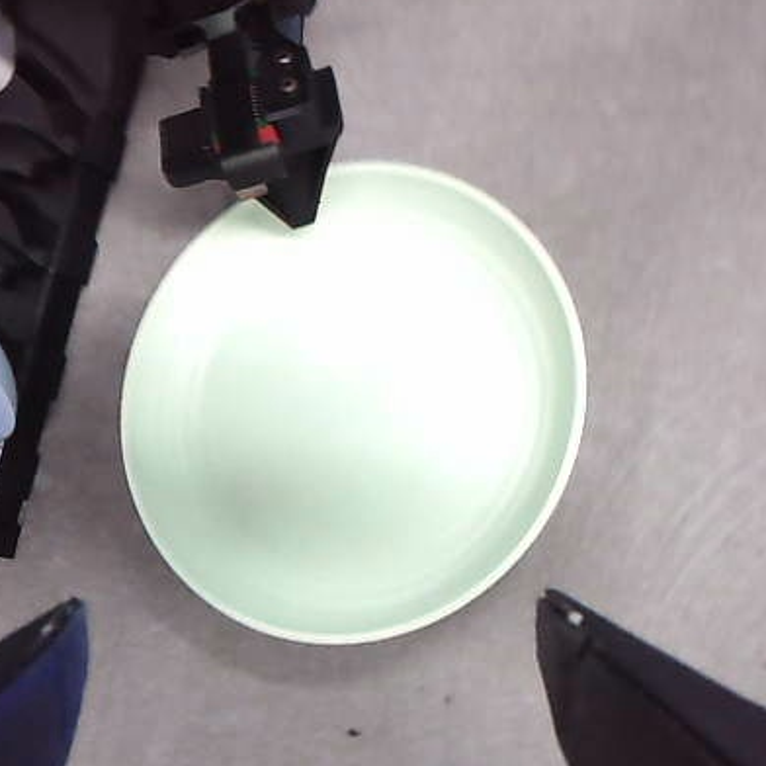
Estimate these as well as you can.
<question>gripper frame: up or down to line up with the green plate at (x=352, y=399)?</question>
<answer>down</answer>
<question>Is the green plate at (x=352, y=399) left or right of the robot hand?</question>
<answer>right</answer>
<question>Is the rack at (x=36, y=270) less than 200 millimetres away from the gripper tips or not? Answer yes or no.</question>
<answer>No.</answer>
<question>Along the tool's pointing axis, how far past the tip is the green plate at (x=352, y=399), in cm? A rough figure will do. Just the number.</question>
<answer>25</answer>
